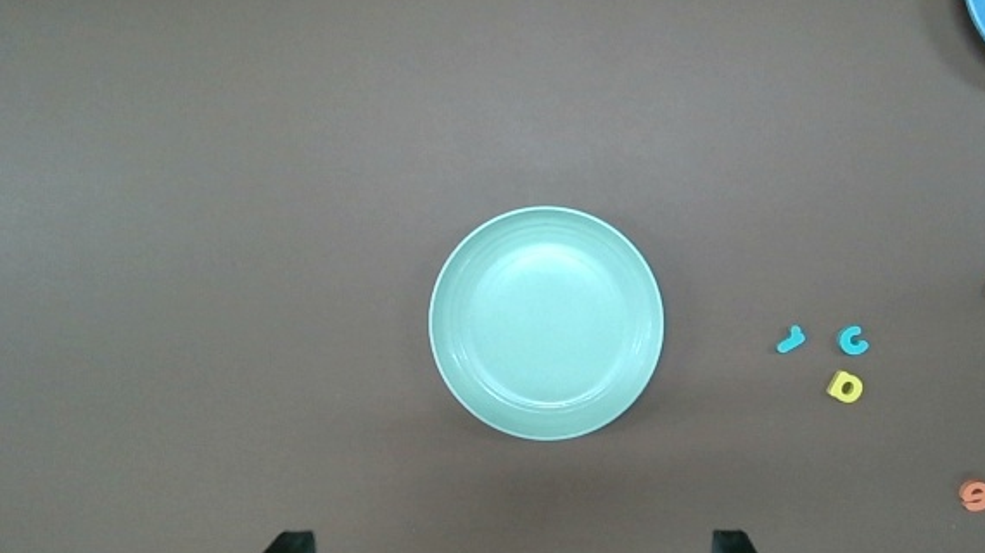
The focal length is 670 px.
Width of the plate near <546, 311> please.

7.7 inches

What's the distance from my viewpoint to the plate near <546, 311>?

22.9 inches

